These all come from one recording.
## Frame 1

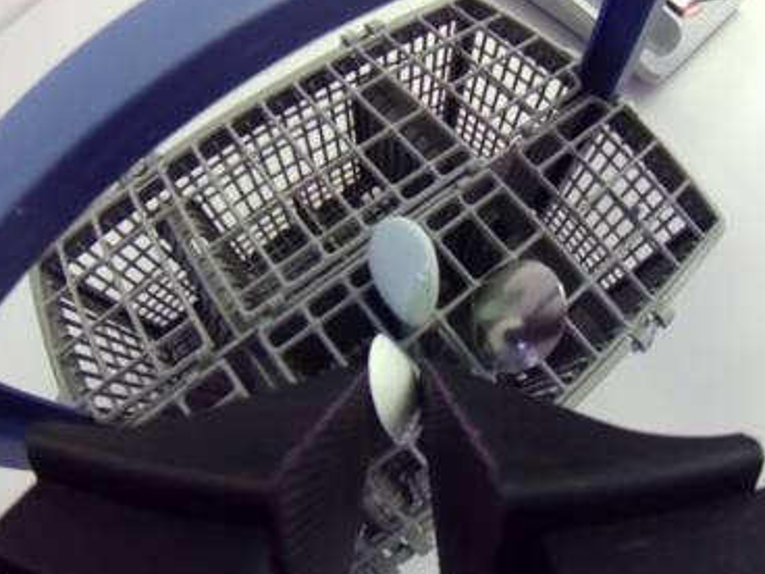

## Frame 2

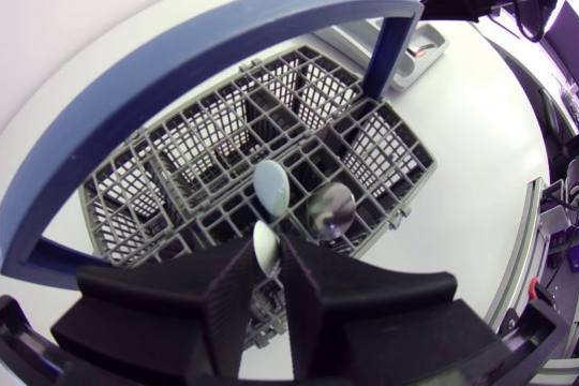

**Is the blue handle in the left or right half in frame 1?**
left

